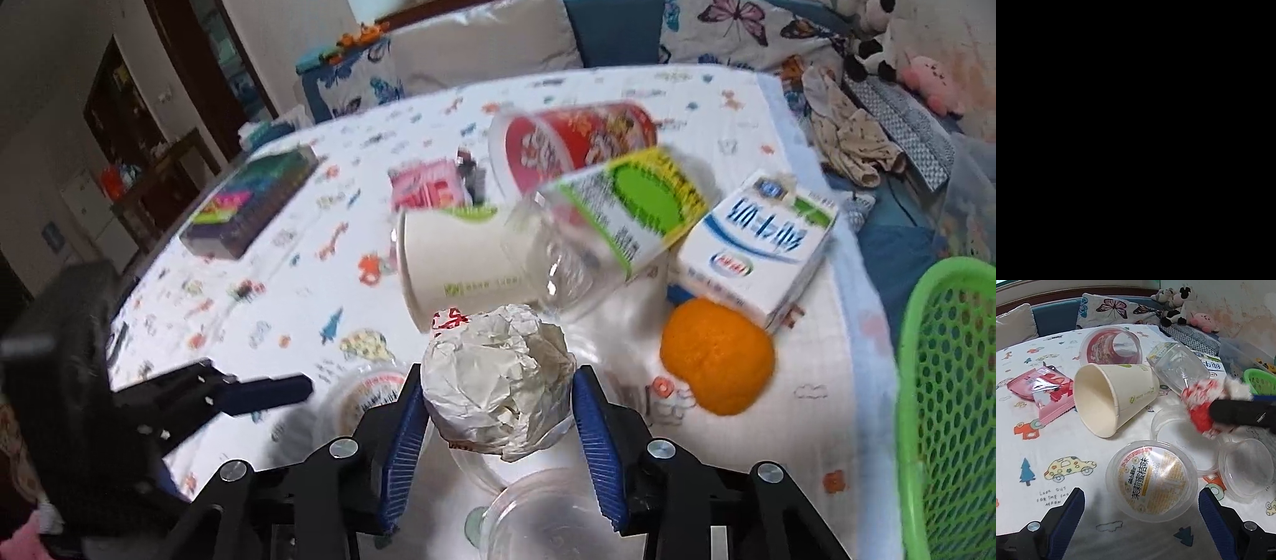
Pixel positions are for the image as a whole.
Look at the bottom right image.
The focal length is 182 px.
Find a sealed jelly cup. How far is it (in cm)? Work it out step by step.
Pixel: (1151, 481)
Edge pixels: (1143, 521), (1160, 441)
Size in pixels = √((1160 - 1143)² + (521 - 441)²) = 82 px
Real size ≈ 6.6 cm
Distance = focal length · real size / size in pixels = 182 · 6.6 / 82 = 14.6 cm
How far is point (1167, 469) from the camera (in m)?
0.14
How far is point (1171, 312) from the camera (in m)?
1.11
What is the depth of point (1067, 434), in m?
0.19
